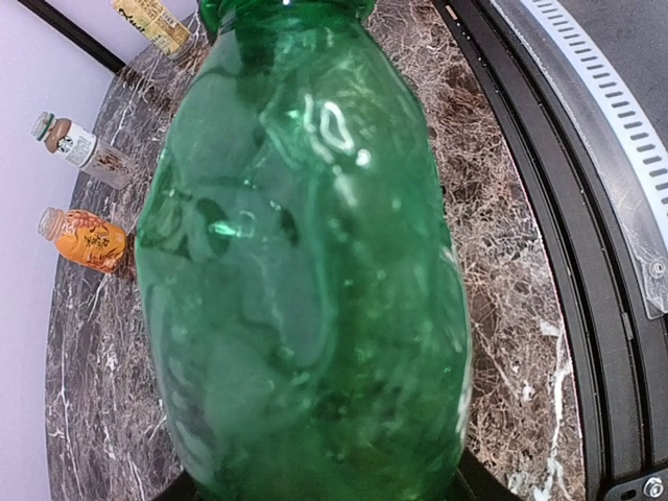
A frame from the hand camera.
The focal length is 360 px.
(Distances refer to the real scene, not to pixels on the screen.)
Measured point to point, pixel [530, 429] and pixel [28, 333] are 71.6 centimetres apart.
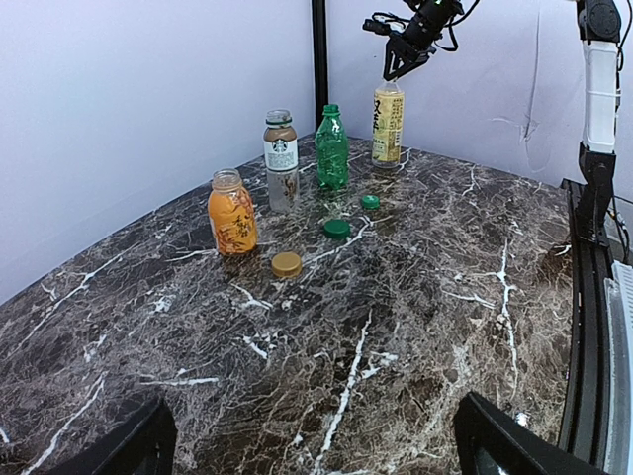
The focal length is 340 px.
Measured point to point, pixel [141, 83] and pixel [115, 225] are 27.4 centimetres apart.
